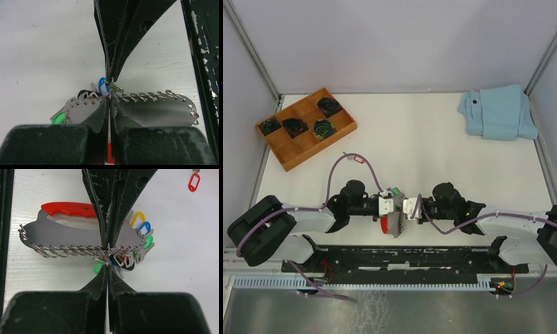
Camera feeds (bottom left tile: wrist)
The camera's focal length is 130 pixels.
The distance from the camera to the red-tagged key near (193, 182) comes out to 11.8 inches.
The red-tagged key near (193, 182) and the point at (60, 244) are 12.8 inches apart.
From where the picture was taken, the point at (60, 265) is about 7.1 inches away.
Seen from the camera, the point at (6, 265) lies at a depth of 6.2 inches.
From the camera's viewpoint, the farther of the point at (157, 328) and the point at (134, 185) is the point at (134, 185).
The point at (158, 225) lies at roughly 9.8 inches from the camera.
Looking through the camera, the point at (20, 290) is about 6.3 inches away.
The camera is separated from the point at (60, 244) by 5.6 inches.
